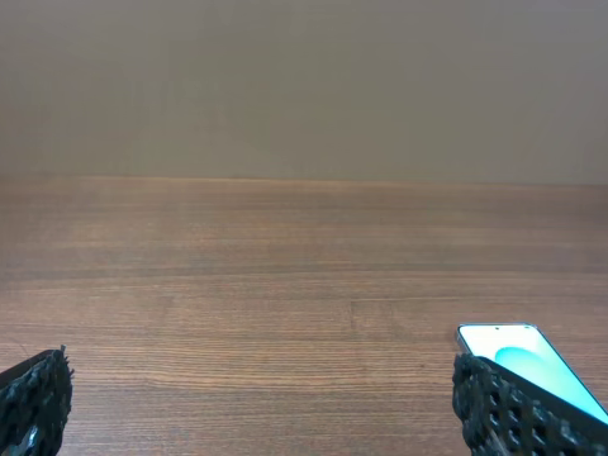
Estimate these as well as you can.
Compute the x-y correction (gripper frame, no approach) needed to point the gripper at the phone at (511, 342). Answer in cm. right 19.7cm, then down 15.7cm
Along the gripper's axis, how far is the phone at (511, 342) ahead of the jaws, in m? about 0.187m
